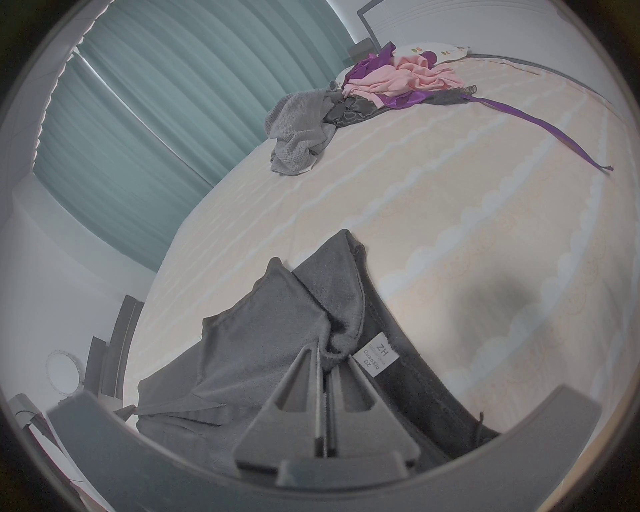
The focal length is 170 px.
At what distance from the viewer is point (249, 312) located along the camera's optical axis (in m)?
0.165

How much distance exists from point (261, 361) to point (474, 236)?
19.2cm

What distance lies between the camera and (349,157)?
0.244 meters

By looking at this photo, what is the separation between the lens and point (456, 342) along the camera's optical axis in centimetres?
7.7

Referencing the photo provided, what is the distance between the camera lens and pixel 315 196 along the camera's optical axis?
232 mm

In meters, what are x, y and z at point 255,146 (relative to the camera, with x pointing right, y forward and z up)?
(-0.544, 1.278, 0.935)

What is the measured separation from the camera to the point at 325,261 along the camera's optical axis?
14.4 centimetres

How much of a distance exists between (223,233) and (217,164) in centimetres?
136.7

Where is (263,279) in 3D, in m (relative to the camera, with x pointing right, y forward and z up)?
(-0.059, 0.176, -0.024)

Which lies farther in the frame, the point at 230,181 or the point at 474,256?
the point at 230,181

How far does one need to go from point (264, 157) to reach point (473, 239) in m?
0.709

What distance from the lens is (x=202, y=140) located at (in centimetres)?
110.3

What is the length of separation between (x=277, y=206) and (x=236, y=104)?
1441 mm

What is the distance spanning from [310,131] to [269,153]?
1.244ft

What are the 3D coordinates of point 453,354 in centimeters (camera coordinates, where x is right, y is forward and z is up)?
(7.6, 7.5, -5.5)

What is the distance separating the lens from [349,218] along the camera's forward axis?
0.174 meters

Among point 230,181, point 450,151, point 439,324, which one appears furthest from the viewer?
point 230,181

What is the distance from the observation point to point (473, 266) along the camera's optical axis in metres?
0.091

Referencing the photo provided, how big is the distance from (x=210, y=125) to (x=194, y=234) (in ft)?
3.799

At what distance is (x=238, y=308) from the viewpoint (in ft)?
0.582

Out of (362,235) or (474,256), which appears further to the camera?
(362,235)

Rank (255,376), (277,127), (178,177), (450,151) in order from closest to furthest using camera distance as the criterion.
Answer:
(255,376) < (450,151) < (277,127) < (178,177)

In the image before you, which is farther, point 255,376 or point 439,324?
point 255,376
